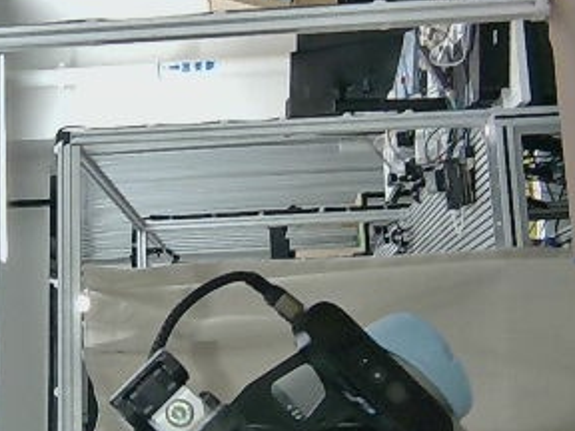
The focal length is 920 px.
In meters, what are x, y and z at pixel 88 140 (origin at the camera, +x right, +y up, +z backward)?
(-0.462, 0.175, -2.120)

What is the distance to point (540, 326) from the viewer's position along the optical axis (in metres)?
1.92

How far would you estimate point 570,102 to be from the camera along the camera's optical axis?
1363 mm

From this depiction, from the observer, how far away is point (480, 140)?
2.10 meters

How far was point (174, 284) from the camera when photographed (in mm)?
1958

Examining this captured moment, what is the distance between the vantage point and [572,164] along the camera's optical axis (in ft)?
4.48

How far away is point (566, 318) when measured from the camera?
1920 millimetres

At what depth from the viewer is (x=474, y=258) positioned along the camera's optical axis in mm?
1936

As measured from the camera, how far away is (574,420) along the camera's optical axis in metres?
1.90

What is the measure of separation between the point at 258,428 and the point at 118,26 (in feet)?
3.66

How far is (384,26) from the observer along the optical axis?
1429mm

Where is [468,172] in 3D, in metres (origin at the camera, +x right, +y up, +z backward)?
(0.414, 0.099, -2.180)

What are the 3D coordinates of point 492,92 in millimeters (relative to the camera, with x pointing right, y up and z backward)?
(462, 279, -2156)
